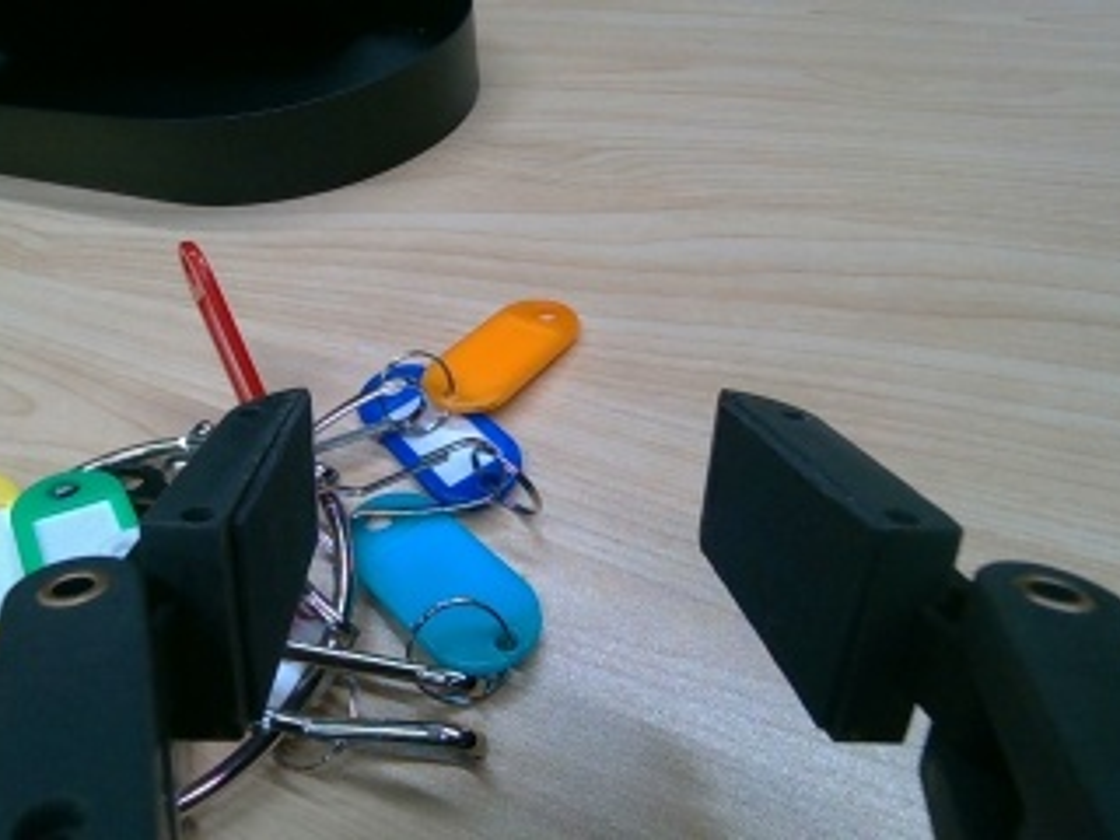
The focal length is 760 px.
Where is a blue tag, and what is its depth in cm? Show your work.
Location: (460, 603)
Edges: (400, 632), (479, 543)
Apparent size = √((479 − 400)² + (632 − 543)²) = 119 px
Real size ≈ 2.2 cm
Distance = focal length × real size ÷ apparent size = 760 × 2.2 ÷ 119 = 14.1 cm
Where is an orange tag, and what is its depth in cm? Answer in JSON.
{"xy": [519, 341], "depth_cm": 18.3}
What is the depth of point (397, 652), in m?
0.14
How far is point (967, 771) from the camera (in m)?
0.06
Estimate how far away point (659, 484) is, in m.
0.16
